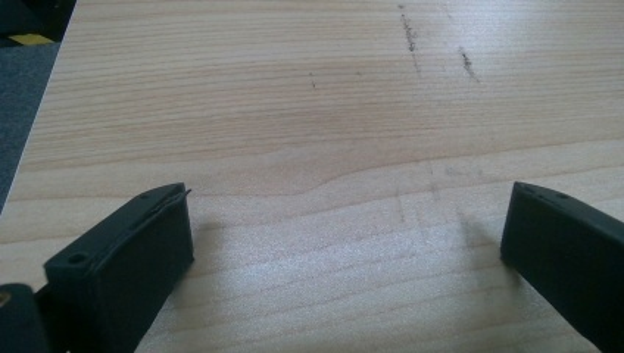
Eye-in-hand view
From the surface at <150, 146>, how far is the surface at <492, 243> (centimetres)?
It's about 11.9 cm.
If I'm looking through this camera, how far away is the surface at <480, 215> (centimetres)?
Depth: 10.2 cm.
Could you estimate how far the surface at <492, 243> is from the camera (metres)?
Maybe 0.098 m.
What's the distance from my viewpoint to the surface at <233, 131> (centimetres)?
It's 11.7 cm away.
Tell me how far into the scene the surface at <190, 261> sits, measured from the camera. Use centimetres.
It's roughly 9.3 cm from the lens.
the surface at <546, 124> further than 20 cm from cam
no
